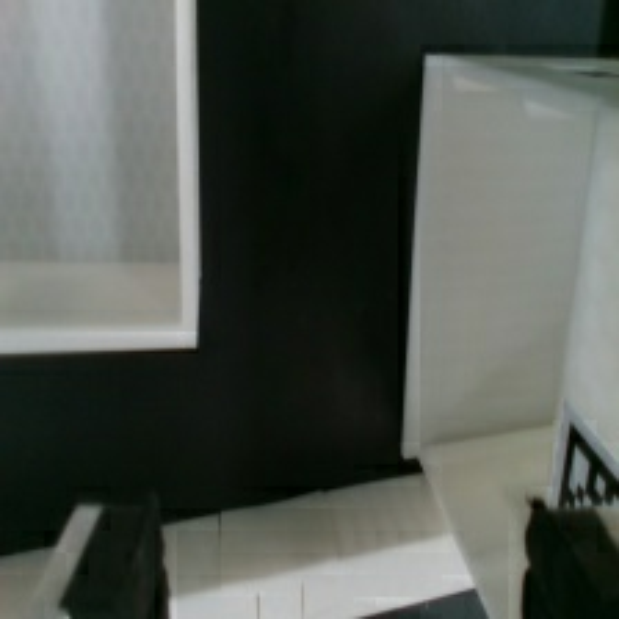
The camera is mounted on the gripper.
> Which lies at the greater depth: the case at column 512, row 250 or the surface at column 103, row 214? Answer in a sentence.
The case at column 512, row 250 sits farther back.
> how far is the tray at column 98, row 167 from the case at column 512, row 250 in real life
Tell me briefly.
Roughly 19.0 cm in a straight line.
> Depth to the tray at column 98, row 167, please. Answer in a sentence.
The tray at column 98, row 167 sits about 17.0 cm away.
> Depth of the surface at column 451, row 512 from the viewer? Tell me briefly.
Roughly 21.4 cm.
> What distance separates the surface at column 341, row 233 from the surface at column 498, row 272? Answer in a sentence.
My estimate is 8.4 cm.
